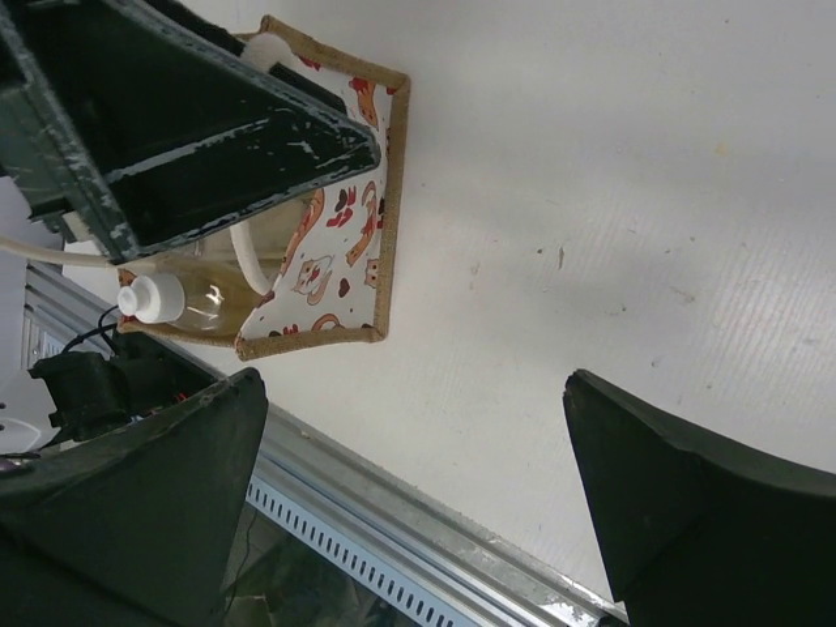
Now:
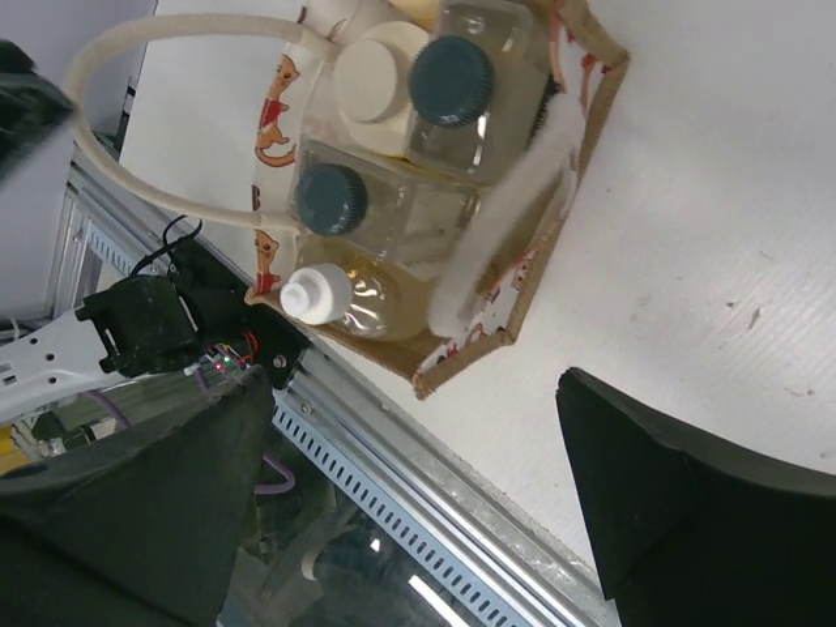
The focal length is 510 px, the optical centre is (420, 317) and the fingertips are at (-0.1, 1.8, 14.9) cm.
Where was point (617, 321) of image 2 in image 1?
[460, 294]
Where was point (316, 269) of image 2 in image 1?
[148, 276]
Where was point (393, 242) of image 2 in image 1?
[203, 242]
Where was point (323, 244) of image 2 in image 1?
[164, 263]
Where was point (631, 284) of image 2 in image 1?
[461, 257]
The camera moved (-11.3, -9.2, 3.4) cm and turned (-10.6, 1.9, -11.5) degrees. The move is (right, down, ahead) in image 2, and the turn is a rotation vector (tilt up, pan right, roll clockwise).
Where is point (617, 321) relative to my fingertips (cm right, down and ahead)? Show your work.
Same point in image 1: (460, 294)
Lens distortion: small
With the camera's turn undone = (460, 294) rotated by (10.6, -1.9, 11.5) degrees = (457, 205)
Parallax in x = 457 − 617 = -160 px
Pixels from centre = 457 − 420 = 37 px
Depth = (focal length × move right − pixels from centre × move ahead) ÷ parallax = (510 × (-11.3) − 37 × 3.4) ÷ (-160) = (-5763 − 125.8) ÷ (-160) = -5888.8 ÷ (-160) = 36.8 cm
Right of the camera = (x − centre x) × depth ÷ focal length = (617 − 420) × 36.8 ÷ 510 = 14.2 cm
Down from the camera = (y − centre y) × depth ÷ focal length = (321 − 317) × 36.8 ÷ 510 = 0.3 cm
Offset = (right, down, depth) − fingertips = (14.2, 0.3, 36.8) − (-0.1, 1.8, 14.9) = (14.3, -1.5, 21.9) cm
Between the fingers? no
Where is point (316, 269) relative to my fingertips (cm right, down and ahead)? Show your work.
Same point in image 1: (148, 276)
Lens distortion: small
With the camera's turn undone = (148, 276) rotated by (10.6, -1.9, 11.5) degrees = (138, 118)
Parallax in x = 138 − 316 = -178 px
Pixels from centre = 138 − 420 = -282 px
Depth = (focal length × move right − pixels from centre × move ahead) ÷ parallax = (510 × (-11.3) − (-282) × 3.4) ÷ (-178) = (-5763 − (-958.8)) ÷ (-178) = -4804.2 ÷ (-178) = 27.0 cm
Right of the camera = (x − centre x) × depth ÷ focal length = (316 − 420) × 27.0 ÷ 510 = -5.5 cm
Down from the camera = (y − centre y) × depth ÷ focal length = (269 − 317) × 27.0 ÷ 510 = -2.5 cm
Offset = (right, down, depth) − fingertips = (-5.5, -2.5, 27.0) − (-0.1, 1.8, 14.9) = (-5.4, -4.3, 12.1) cm
Between the fingers? no
